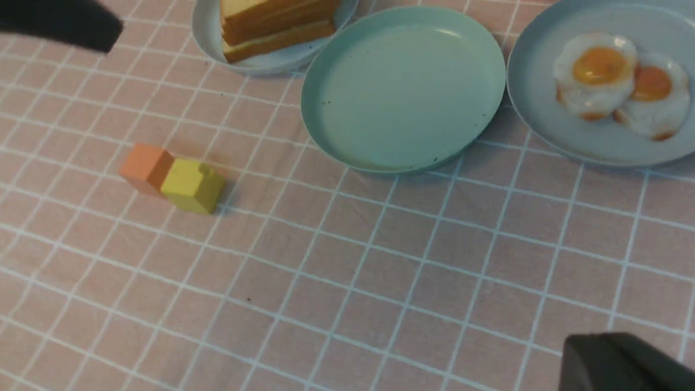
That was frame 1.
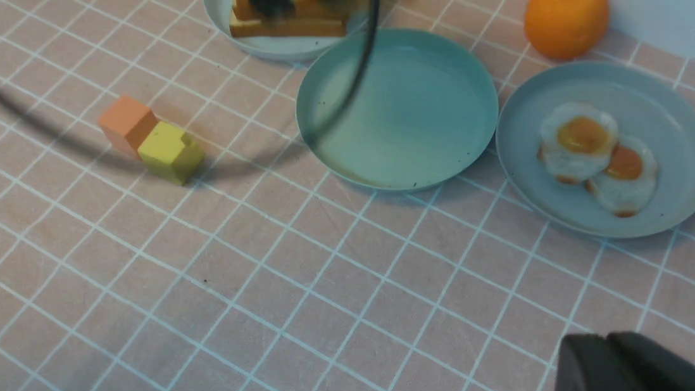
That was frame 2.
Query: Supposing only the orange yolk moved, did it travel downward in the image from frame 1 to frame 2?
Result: yes
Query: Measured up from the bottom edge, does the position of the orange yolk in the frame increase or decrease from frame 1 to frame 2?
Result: decrease
